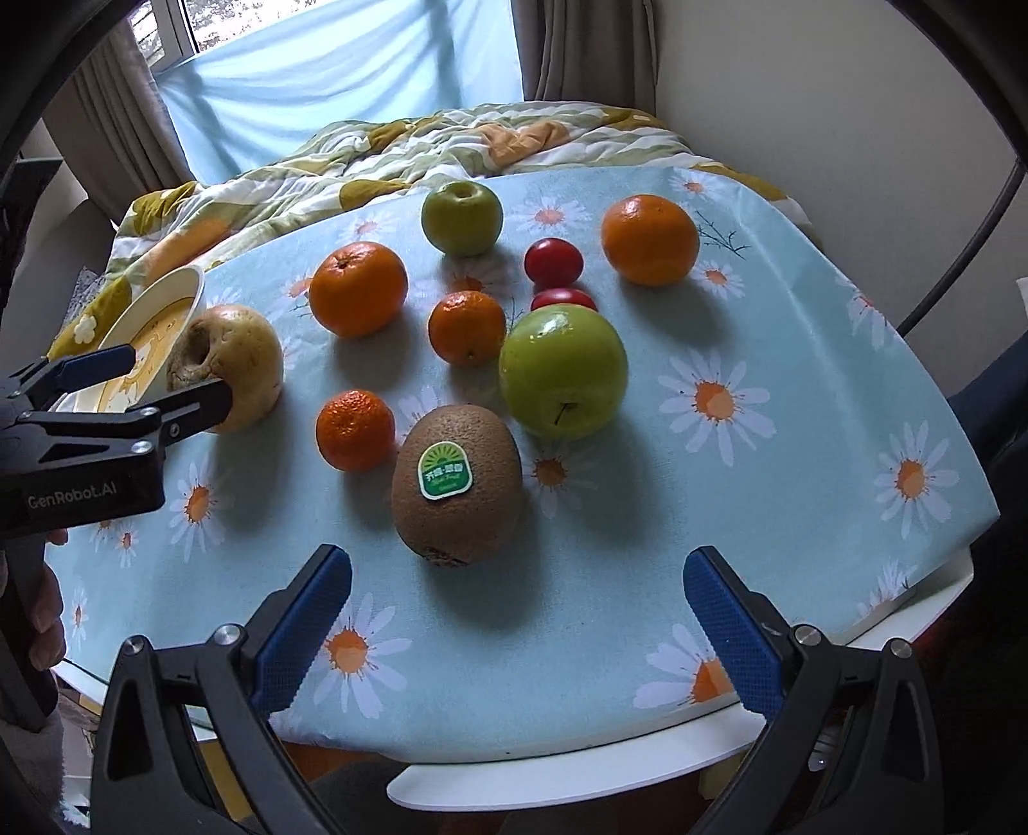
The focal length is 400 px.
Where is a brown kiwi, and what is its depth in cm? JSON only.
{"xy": [462, 528], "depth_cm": 12.8}
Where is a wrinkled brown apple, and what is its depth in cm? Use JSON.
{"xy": [230, 343], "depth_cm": 15.1}
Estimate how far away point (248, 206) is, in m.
0.65
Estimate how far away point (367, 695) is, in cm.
12.6
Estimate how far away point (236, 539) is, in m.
0.16
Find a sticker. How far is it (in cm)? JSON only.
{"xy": [444, 471], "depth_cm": 13.3}
